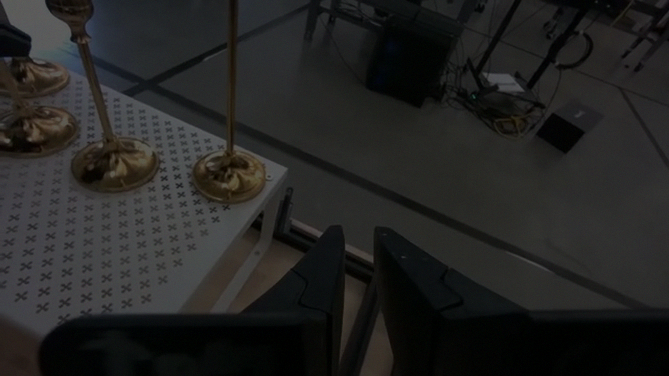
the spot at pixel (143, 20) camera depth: 8.5 ft
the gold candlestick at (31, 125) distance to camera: 1.0 ft
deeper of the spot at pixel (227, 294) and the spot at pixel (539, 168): The spot at pixel (539, 168)
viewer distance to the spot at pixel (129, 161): 1.0 ft
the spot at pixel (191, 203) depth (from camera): 1.0 ft
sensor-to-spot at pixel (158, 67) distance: 7.2 ft
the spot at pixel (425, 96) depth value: 8.2 ft
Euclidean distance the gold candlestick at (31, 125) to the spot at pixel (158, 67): 7.3 ft
